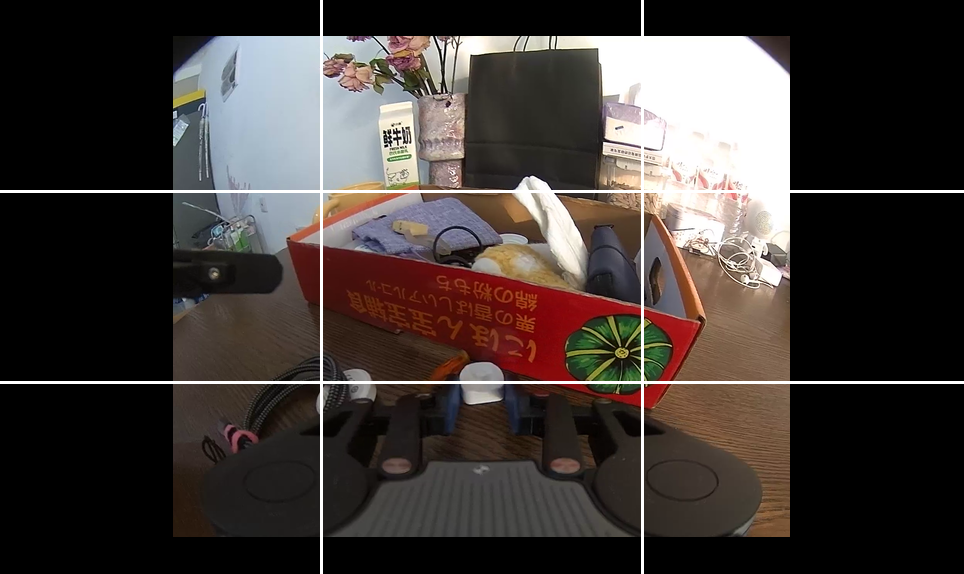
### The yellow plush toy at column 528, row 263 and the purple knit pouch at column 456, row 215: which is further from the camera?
the purple knit pouch

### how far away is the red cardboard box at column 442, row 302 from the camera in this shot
6.7 inches

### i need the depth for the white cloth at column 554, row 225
6.8 inches

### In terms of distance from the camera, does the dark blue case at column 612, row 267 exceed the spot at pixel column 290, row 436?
yes

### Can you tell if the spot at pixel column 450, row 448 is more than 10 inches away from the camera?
no

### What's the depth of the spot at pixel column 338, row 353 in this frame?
7.9 inches

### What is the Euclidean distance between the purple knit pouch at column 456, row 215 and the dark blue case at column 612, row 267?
8.0 inches

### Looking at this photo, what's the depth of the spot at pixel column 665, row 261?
7.8 inches

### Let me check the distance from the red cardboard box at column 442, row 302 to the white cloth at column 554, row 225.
3.3 inches

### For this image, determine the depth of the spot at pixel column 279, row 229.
46.3 inches

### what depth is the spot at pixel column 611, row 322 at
5.1 inches

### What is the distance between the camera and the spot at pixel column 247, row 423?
5.1 inches

